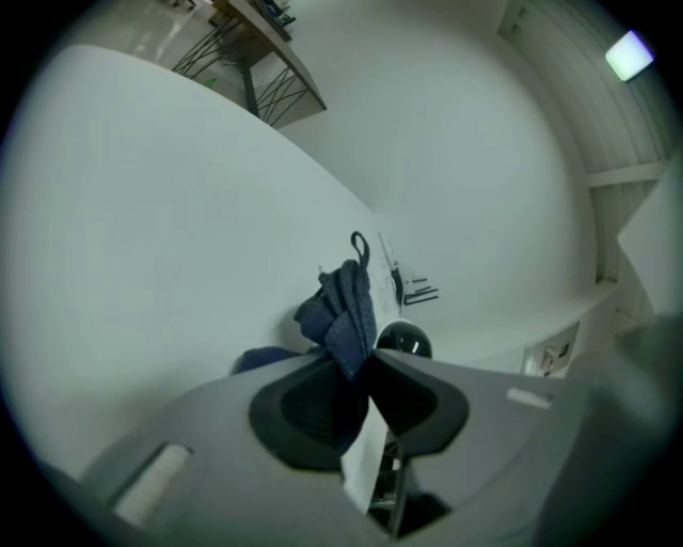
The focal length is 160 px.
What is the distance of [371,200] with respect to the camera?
98.0 centimetres

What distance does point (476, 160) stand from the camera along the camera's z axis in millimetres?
720

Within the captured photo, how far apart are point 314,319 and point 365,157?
1137 mm

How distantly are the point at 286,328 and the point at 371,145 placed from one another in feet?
3.845

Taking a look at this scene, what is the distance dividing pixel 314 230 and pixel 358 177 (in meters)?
0.929

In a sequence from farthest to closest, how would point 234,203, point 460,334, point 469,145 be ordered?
point 460,334, point 469,145, point 234,203

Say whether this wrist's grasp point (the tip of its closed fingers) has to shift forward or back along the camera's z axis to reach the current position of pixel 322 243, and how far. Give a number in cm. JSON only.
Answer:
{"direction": "forward", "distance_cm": 13.2}

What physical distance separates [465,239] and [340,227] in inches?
36.31

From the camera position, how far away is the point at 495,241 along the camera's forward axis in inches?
31.52

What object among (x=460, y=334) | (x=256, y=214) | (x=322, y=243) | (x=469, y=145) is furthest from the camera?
(x=460, y=334)

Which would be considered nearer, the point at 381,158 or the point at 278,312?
the point at 278,312

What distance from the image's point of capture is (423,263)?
98.3 centimetres

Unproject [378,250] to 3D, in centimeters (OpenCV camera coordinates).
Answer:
(13.3, -9.1, 69.5)

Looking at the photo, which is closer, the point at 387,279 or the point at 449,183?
the point at 387,279

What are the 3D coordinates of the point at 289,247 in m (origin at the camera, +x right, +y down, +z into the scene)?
(-0.063, -0.026, 0.167)

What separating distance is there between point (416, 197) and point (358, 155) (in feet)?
1.553

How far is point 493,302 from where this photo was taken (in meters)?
0.875

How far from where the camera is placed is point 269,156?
0.551 ft

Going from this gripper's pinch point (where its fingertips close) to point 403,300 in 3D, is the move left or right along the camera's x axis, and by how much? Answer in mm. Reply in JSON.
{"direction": "right", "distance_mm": 286}

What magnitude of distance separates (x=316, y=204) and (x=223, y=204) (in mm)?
174

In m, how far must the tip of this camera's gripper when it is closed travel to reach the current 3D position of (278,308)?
0.073

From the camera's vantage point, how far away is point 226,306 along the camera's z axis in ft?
0.286

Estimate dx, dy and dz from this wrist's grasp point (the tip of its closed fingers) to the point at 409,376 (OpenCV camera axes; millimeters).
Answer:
(22, -2, -43)

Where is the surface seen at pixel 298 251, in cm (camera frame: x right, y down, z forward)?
(-5.7, -2.3, 17.9)

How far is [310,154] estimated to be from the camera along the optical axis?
100.5cm

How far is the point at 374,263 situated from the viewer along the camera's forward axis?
1.786 feet

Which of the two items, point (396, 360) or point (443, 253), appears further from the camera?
point (443, 253)
